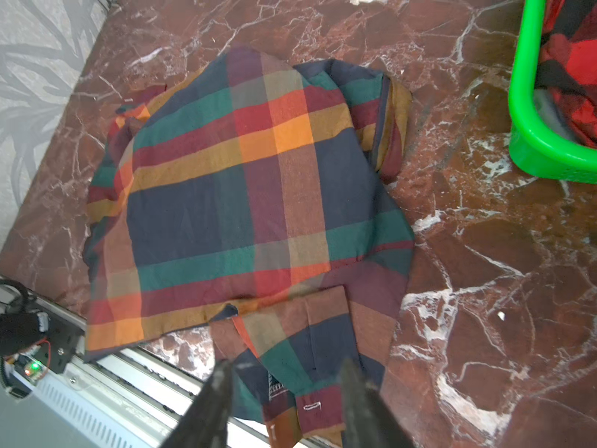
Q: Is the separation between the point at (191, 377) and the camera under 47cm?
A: Yes
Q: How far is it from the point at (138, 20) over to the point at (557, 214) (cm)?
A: A string stretched from the point at (138, 20) to the point at (557, 214) would measure 87.1cm.
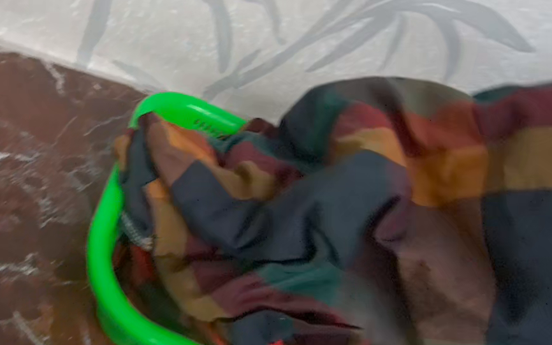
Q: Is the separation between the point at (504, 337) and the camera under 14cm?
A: No
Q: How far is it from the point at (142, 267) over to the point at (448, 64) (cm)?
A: A string stretched from the point at (142, 267) to the point at (448, 64) would measure 62.6cm.
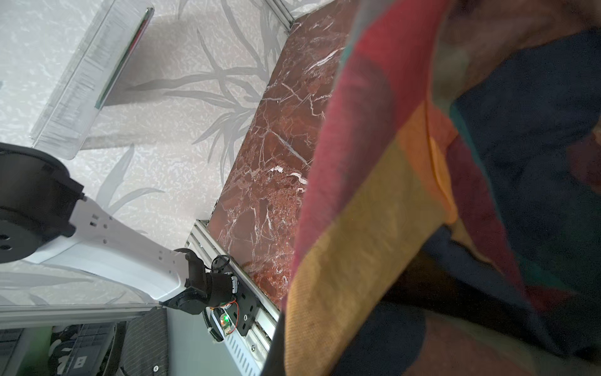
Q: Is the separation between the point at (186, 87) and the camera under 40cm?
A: No
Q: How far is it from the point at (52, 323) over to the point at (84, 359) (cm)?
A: A string stretched from the point at (52, 323) to the point at (84, 359) would measure 144.6cm.
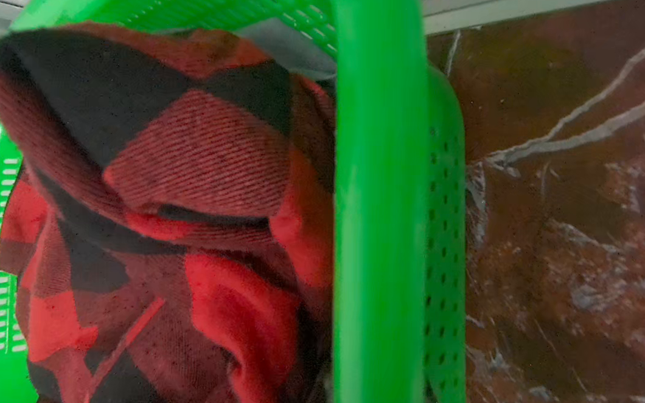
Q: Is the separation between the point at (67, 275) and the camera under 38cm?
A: Yes
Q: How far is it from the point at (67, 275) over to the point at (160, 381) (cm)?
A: A string stretched from the point at (67, 275) to the point at (160, 381) would measure 8.5cm.
